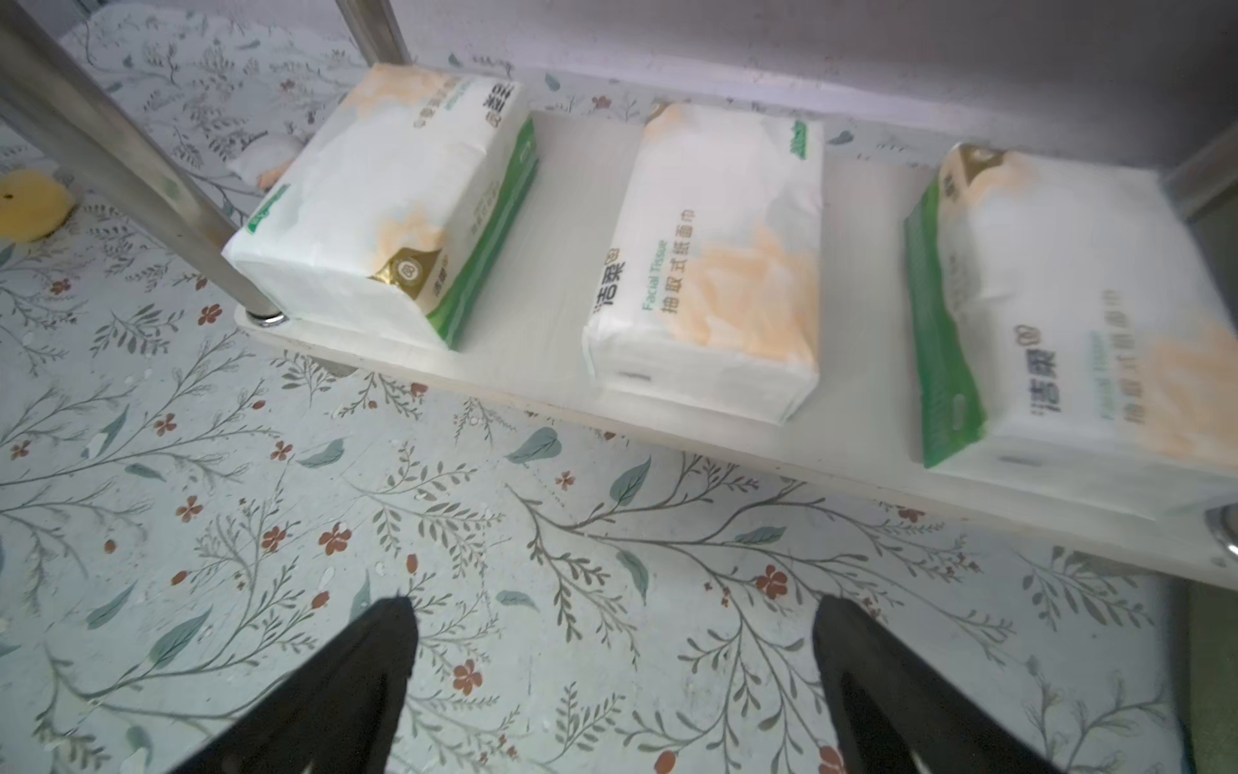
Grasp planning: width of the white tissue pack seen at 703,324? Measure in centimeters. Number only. 8.3
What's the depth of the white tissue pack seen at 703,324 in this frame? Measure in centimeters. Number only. 15.9
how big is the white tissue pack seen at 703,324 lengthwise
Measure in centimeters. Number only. 13.3
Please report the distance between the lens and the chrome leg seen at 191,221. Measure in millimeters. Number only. 185
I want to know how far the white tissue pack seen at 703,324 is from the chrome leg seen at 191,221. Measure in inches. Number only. 8.7
